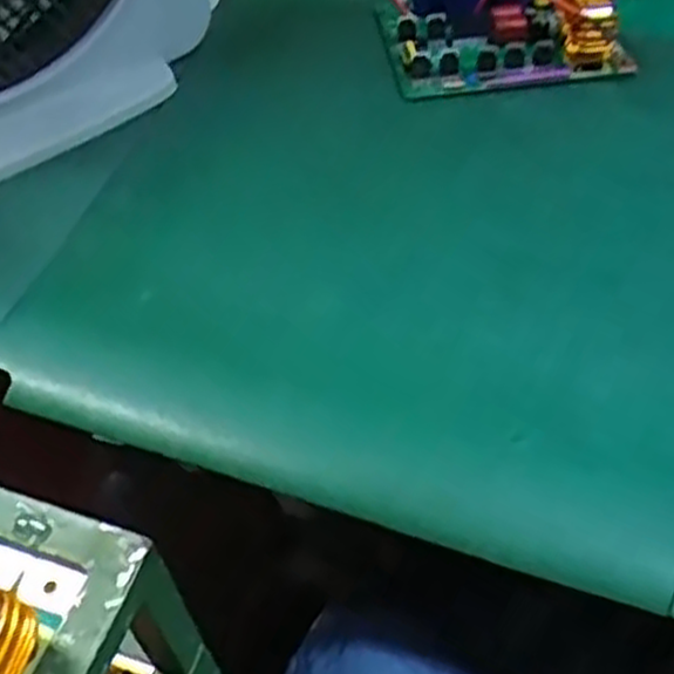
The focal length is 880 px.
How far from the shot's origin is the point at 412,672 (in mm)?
588

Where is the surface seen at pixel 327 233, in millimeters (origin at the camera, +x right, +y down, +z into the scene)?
(-6, -72, 610)

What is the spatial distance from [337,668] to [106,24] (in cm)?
50.3

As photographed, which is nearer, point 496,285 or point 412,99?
point 496,285

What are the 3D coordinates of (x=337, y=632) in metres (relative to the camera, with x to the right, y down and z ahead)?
(0.000, 0.219, 0.661)

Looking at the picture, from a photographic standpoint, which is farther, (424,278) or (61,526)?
(424,278)

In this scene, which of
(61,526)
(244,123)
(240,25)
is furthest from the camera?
(240,25)

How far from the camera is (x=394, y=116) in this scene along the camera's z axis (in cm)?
67.2

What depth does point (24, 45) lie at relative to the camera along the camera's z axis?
2.107 ft

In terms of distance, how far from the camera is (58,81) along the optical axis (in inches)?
26.76

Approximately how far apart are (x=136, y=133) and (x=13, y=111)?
9.1 cm

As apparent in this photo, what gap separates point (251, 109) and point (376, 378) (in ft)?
0.826

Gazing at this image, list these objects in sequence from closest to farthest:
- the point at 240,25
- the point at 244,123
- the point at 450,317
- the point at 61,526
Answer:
the point at 61,526 → the point at 450,317 → the point at 244,123 → the point at 240,25

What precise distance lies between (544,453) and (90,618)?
0.278m

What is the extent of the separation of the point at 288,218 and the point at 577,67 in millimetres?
298

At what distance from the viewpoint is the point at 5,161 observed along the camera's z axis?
26.92 inches

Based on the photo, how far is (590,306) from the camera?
60.6 centimetres

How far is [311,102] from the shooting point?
0.679 m

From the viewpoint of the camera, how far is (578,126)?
717mm

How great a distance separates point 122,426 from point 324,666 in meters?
0.233

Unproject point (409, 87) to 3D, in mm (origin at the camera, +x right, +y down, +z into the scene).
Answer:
(59, -202, 708)

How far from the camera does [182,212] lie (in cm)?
61.2
